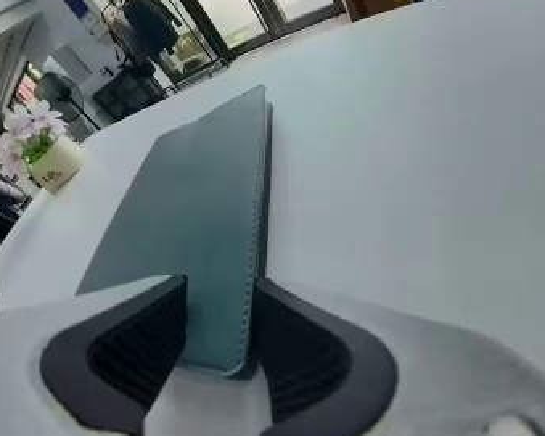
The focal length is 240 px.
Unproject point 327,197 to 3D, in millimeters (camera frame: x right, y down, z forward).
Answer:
(32, -11, 143)

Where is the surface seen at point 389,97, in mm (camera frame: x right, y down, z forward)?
(89, -83, 160)

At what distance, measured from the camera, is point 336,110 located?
0.581 ft

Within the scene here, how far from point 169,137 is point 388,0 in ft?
6.65

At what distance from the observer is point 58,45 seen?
2.19 meters

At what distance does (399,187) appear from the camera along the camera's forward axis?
0.13 metres

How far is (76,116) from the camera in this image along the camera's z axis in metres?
2.58

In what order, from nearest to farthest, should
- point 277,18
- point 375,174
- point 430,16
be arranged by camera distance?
point 375,174 < point 430,16 < point 277,18

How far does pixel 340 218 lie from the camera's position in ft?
0.44

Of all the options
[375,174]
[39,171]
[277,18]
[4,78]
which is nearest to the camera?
[375,174]

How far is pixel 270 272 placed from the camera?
5.24 inches

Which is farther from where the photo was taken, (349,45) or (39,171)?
(39,171)

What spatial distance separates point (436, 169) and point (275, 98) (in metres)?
0.16

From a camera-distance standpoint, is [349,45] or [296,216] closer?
[296,216]

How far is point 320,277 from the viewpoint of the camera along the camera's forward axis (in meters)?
0.12

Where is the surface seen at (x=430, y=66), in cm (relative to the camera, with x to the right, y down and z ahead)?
(12.9, -10.8, 15.6)

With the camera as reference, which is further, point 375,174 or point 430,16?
point 430,16

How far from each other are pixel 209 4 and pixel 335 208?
10.329ft

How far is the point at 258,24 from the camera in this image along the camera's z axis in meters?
2.24

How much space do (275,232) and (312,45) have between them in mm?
250

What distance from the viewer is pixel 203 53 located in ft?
8.63

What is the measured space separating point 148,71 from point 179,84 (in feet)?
1.96

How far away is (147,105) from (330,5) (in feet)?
9.09
